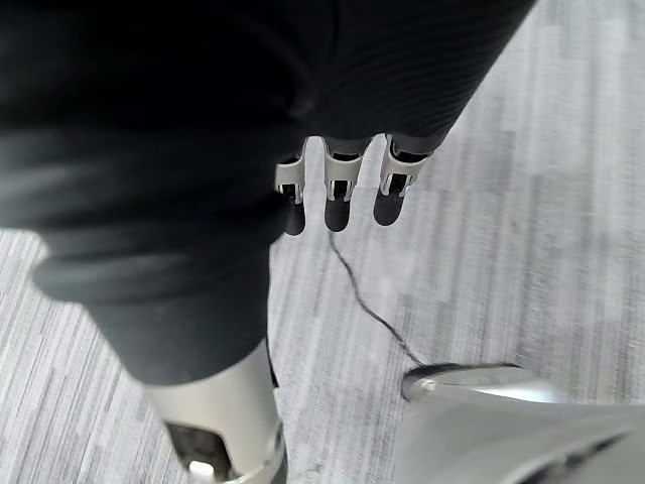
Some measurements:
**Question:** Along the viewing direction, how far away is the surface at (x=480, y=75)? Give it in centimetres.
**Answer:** The camera is 7.3 centimetres from the surface at (x=480, y=75).

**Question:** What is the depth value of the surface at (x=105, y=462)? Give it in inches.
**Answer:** 30.3 inches or so.

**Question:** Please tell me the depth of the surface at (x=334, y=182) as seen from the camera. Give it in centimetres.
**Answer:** 16.4 centimetres or so.

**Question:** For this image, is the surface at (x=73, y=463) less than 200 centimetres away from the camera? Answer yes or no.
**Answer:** yes

